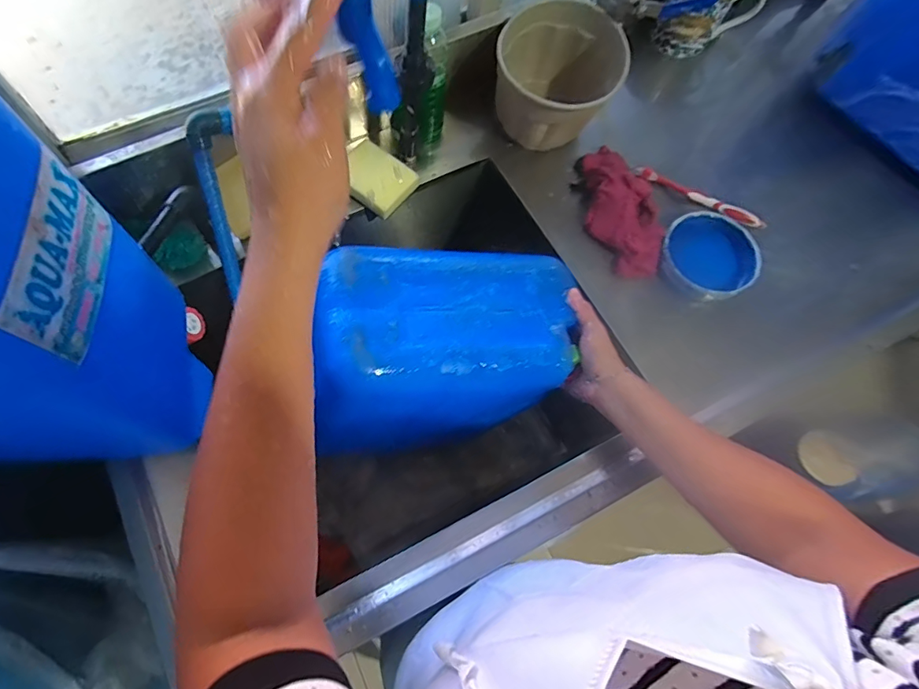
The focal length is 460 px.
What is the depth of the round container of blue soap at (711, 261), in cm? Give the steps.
Opposite edges: (661, 256), (761, 256)
Real size ≈ 13.3 cm
Size in pixels = 761 − 661 = 100 px
Distance = focal length × real size ÷ size in pixels = 460 × 13.3 ÷ 100 = 61.2 cm
